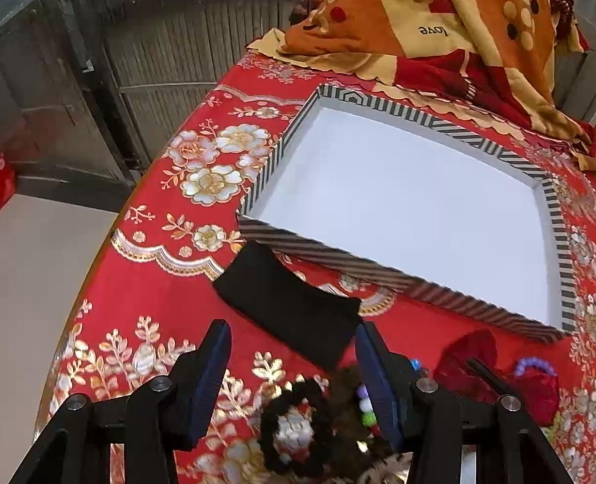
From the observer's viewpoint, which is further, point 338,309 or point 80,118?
point 80,118

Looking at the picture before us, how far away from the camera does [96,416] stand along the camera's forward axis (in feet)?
0.20

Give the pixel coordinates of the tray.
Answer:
(557, 236)

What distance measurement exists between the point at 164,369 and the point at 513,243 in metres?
0.36

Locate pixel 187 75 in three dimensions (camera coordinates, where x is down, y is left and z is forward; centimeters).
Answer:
(-53.5, 34.7, 80.1)

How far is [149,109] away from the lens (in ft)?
3.09

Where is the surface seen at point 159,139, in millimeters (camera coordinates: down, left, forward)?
(-422, 558, 1073)

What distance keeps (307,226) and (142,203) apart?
0.539 ft

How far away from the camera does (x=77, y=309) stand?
0.21 meters

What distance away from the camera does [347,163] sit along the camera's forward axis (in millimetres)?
311

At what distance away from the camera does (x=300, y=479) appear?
0.527 ft

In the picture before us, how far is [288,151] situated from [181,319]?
199 mm

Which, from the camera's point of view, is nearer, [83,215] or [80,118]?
[80,118]

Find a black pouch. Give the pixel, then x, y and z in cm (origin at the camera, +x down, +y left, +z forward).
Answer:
(291, 302), at (4.2, 0.5, 20.7)

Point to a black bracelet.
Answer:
(269,430)

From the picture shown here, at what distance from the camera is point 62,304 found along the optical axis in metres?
1.04

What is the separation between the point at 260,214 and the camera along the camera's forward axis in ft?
0.88

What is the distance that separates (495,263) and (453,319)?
0.09 m

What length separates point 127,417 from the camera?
0.06 meters

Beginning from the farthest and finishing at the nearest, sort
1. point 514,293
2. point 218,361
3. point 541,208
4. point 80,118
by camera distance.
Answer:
point 80,118
point 541,208
point 514,293
point 218,361
